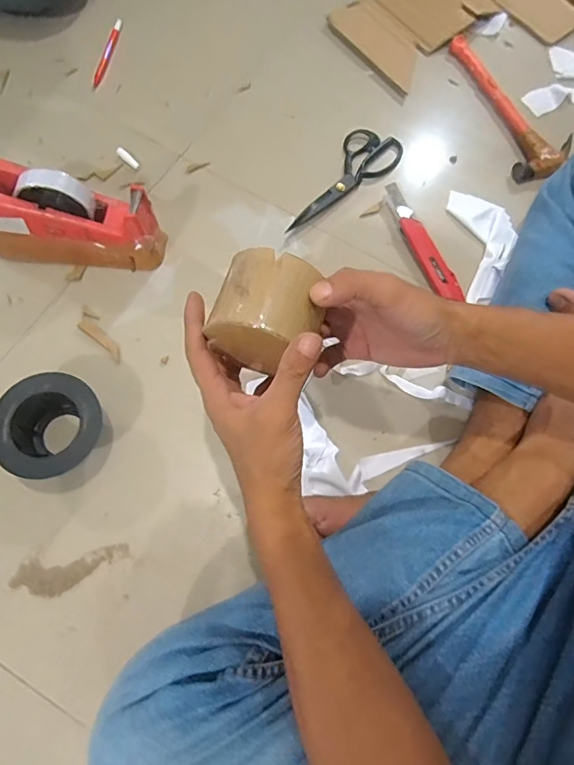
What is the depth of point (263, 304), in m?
0.339
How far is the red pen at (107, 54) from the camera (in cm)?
71.7
